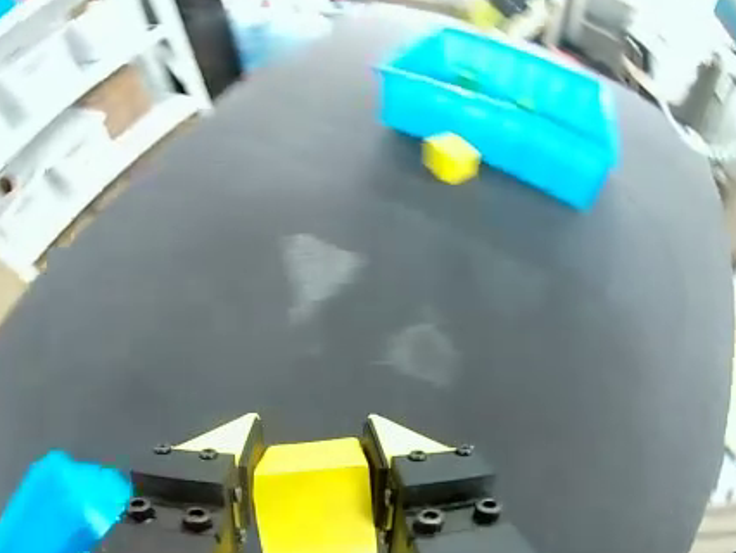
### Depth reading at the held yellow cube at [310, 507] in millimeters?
88 millimeters

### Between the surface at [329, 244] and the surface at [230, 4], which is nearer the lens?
the surface at [329, 244]

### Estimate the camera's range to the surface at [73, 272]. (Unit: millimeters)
267 millimeters

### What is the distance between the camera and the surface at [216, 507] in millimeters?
68 millimeters

